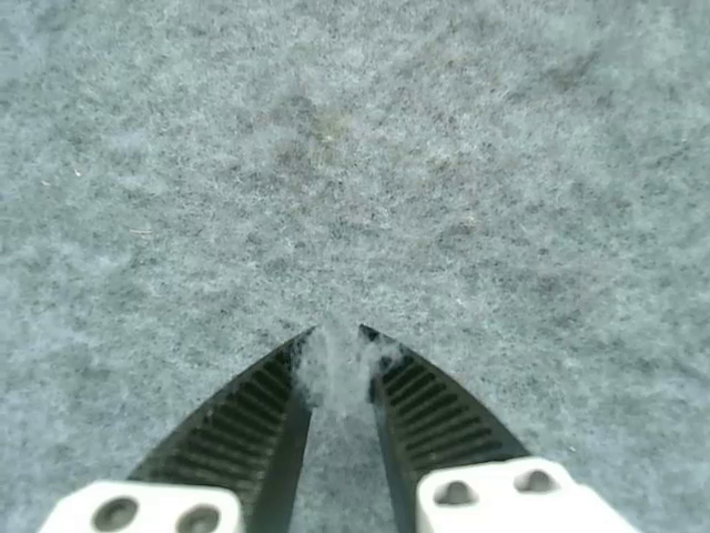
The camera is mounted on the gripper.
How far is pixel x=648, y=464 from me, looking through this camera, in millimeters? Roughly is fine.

131 millimeters

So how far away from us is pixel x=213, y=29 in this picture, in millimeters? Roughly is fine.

148 millimeters

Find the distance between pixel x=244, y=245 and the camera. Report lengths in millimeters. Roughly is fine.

141 millimeters

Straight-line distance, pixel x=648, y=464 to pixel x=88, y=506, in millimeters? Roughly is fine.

131 millimeters

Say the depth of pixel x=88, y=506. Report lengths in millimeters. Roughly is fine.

70 millimeters

